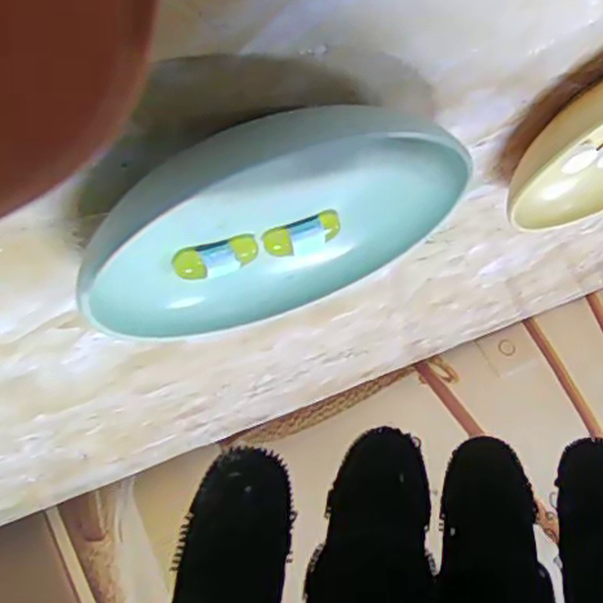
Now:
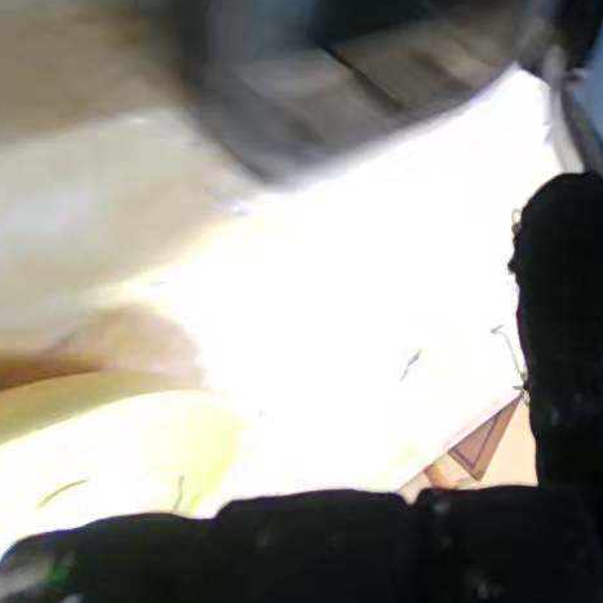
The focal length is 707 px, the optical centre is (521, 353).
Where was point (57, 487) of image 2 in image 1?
out of view
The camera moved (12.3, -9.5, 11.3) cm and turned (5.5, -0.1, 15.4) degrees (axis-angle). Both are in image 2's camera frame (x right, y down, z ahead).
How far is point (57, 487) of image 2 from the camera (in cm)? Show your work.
In image 1: out of view, so can't triangulate
Depth by eye ≈ 14.5 cm
